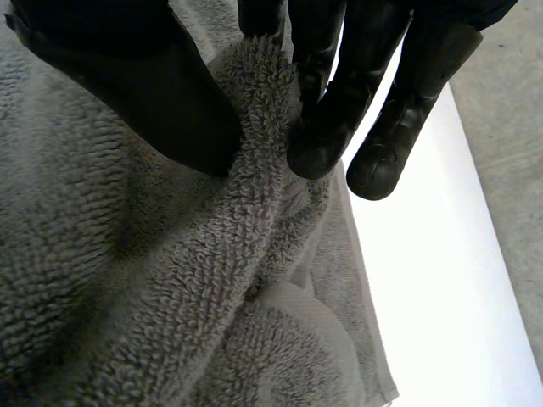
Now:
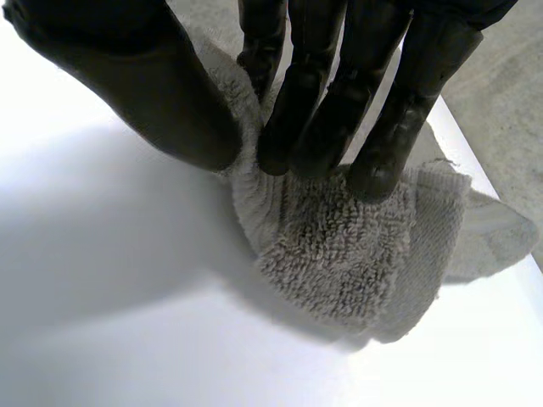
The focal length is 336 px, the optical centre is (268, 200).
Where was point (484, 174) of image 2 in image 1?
[501, 258]
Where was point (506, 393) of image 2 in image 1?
out of view
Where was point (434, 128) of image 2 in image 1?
[455, 202]
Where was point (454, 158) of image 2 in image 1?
[468, 238]
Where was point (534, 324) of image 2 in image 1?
out of view
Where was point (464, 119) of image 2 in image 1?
[493, 197]
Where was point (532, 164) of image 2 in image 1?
out of view
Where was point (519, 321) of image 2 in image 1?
out of view
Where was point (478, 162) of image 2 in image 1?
[499, 244]
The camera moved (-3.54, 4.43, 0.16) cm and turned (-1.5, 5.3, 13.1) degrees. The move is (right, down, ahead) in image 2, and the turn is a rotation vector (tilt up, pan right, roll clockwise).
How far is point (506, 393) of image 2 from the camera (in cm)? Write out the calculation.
Match in image 1: out of view, so can't triangulate
Estimated depth ≈ 26.5 cm
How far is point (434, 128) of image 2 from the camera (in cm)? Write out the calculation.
Match in image 1: (455, 202)
Lens distortion: small
Without the rotation = (455, 202) rotated by (1.5, -5.3, -13.1) degrees = (412, 156)
Disparity in y = 156 - 128 = 28 px
Pixels from centre = 156 - 200 = -44 px
Depth = (focal length * move down - pixels from centre * move ahead) / disparity = (336 * 4.43 - (-44) * 0.16) / 28 = (1488.48 - (-7.04)) / 28 = 1495.52 / 28 = 53.4 cm
